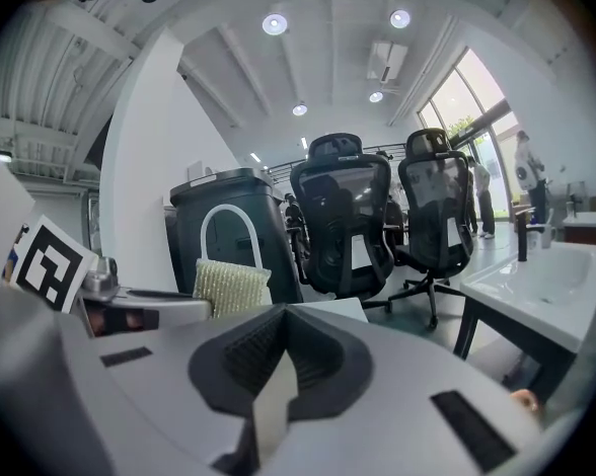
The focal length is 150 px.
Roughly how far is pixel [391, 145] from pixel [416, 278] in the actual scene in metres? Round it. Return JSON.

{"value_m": 5.61}

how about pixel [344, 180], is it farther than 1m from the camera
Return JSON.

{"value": false}

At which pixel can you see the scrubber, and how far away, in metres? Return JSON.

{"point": [230, 287], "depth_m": 0.17}

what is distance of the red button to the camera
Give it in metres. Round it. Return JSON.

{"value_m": null}

